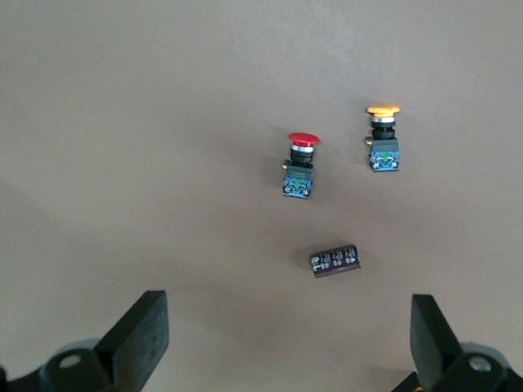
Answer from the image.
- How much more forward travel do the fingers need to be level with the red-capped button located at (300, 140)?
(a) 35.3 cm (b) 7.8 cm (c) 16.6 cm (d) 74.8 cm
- a
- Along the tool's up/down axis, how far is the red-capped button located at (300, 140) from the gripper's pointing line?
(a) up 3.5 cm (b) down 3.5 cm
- a
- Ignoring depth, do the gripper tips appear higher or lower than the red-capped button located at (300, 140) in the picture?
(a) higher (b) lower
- b
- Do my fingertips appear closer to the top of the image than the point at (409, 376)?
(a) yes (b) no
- a
